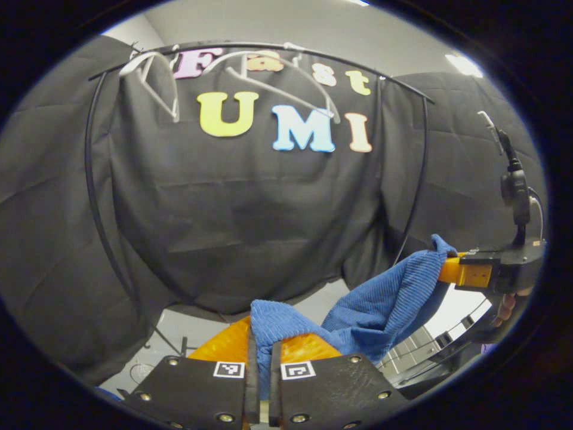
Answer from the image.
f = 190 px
1. Not the pixel distance, the real one: how far is the surface at (258, 216) from the surface at (238, 229)? Roughly is fine. Answer in a sentence.
My estimate is 134 mm.
2. For the log: distance between the surface at (185, 353) and the surface at (188, 168)? Roughly is fine. Answer in a sentence.
I'd say 1131 mm.
3. I need to know if the surface at (256, 279) is closer than 1500 mm to the camera. Answer yes or no.
yes
4. How far away from the viewer does the surface at (238, 229) sit? Roughly is fine. Tell me briefly.
Depth: 979 mm.
5. Give the depth of the surface at (188, 168) relative to the camera. Roughly is fine. Tell me briefly.
812 mm or so.
6. If you stretched a string from the surface at (256, 279) straight to the surface at (301, 177), how long would it be? Roughly is fine. Answer in a sentence.
The distance is about 726 mm.
7. What distance is the surface at (301, 177) from the camera at? Roughly is fine. Tell me briefly.
Close to 1034 mm.
8. What's the camera's distance to the surface at (231, 208)? Roughly is fine. Answer in a sentence.
I'd estimate 944 mm.
